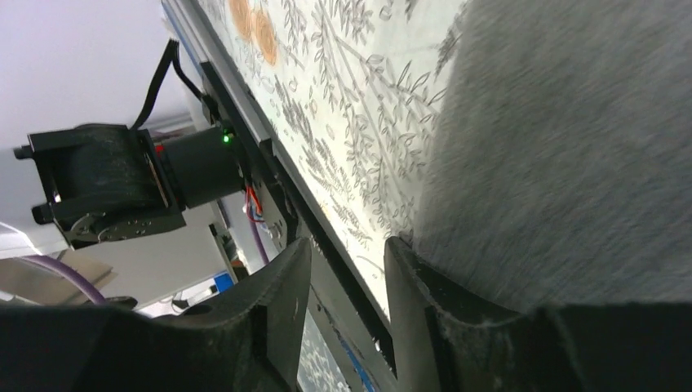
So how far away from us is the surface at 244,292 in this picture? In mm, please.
86 millimetres.

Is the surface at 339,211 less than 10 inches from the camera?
Yes.

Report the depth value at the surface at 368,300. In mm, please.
222 millimetres.

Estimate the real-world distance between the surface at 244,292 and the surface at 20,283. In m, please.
0.753 metres.

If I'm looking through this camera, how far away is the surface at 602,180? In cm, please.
6.8 centimetres.

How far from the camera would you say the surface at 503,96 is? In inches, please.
3.2 inches.

